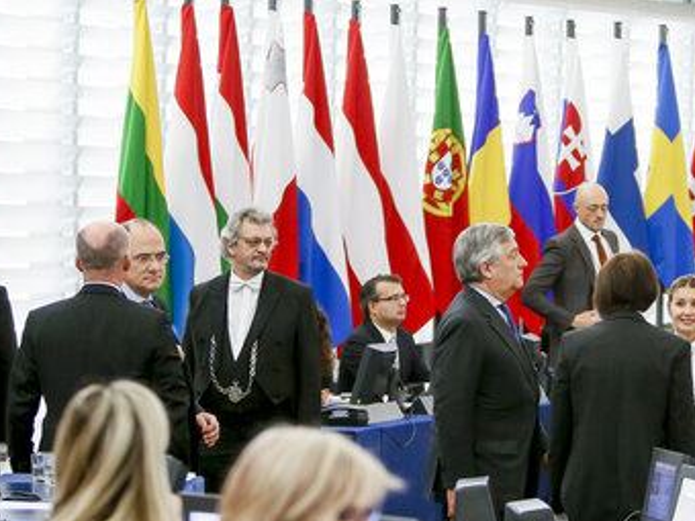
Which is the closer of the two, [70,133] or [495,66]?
[70,133]

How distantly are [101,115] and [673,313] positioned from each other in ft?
14.6

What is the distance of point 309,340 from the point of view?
7.35m

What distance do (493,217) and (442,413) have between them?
552cm

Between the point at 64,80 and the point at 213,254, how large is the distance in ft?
4.95

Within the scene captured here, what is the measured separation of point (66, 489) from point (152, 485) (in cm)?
18

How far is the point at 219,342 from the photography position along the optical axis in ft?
24.6

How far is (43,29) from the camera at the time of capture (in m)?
10.7

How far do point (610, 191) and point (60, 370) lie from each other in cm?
672

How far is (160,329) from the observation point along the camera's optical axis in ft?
21.8

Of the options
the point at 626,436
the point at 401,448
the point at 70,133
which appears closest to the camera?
the point at 626,436

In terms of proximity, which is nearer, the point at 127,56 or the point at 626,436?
the point at 626,436

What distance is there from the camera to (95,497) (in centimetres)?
361

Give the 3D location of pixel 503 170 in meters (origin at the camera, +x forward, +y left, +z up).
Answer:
(12.20, -1.05, 0.60)

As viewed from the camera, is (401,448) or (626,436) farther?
(401,448)

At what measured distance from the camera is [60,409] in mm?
6606

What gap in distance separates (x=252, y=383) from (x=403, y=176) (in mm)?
4380

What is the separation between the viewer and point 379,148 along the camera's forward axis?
11.6 m

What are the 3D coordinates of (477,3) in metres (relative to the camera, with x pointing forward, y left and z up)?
(13.93, -0.99, 1.97)

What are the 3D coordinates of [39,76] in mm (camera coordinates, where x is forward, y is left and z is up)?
(10714, 1798, 1074)

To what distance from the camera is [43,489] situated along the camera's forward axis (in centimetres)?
657

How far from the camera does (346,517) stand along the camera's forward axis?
284 cm

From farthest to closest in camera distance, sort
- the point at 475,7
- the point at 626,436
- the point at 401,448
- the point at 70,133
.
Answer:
1. the point at 475,7
2. the point at 70,133
3. the point at 401,448
4. the point at 626,436
